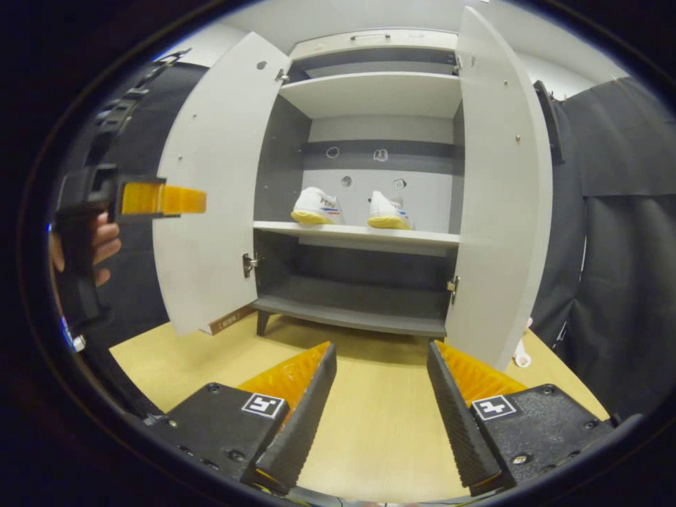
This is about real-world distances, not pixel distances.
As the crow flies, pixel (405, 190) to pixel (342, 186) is 206 mm.
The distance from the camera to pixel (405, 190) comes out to 656 mm.
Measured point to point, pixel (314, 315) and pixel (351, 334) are 164 mm apart.
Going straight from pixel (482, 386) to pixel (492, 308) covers 163 mm.
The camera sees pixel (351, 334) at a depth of 604 mm.
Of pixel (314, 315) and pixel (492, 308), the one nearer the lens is pixel (492, 308).
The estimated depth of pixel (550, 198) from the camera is 113 mm.
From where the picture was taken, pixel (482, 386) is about 73 mm away.
